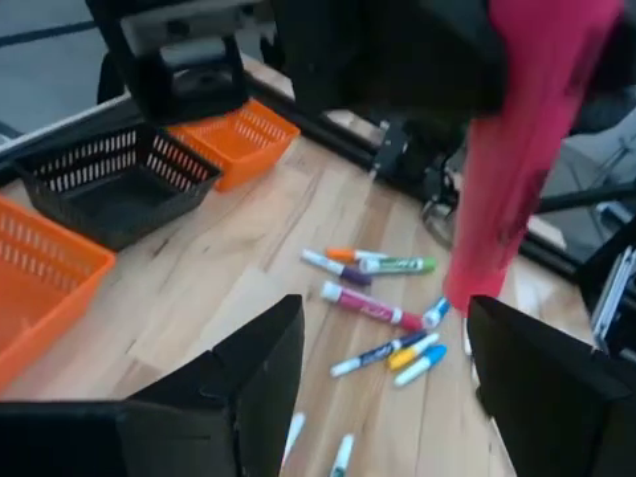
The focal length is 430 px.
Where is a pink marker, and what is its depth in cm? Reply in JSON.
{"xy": [335, 293], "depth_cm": 46.9}
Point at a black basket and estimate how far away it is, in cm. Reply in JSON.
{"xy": [123, 180], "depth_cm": 46.3}
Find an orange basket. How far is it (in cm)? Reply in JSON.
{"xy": [13, 270], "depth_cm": 33.7}
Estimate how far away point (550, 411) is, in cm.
7.2
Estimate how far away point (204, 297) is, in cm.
40.2
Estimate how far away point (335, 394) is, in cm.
38.7
